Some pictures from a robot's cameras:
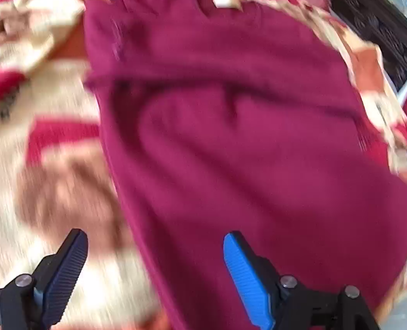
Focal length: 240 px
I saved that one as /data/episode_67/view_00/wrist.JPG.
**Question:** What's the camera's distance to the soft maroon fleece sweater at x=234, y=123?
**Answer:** around 219 millimeters

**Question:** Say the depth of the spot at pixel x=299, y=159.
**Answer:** around 226 millimeters

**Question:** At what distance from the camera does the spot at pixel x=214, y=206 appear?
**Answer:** around 176 millimeters

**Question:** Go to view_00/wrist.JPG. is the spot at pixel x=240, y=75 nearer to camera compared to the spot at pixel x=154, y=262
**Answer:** nope

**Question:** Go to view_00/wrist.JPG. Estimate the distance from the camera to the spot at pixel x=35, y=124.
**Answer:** around 166 millimeters

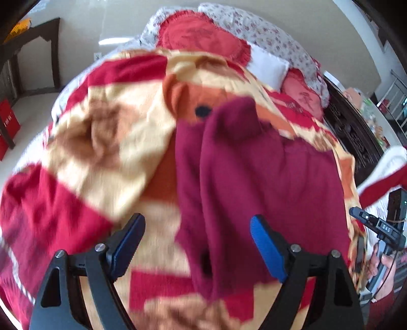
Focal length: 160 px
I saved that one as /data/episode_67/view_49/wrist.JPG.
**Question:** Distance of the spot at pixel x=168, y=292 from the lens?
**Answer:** around 123 millimeters

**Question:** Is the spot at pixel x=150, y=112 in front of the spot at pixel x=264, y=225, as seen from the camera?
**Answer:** nope

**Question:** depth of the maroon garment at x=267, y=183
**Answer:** around 186 millimeters

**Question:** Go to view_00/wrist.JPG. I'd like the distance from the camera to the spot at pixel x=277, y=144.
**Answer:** around 223 millimeters

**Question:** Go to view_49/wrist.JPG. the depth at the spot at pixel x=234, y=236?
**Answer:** around 149 millimeters

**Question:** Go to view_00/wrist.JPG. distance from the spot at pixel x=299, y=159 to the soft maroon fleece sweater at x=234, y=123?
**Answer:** around 76 millimeters

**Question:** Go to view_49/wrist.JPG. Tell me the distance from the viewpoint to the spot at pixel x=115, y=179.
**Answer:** around 144 millimeters

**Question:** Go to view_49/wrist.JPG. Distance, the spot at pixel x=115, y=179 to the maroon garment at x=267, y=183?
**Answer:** around 179 millimeters

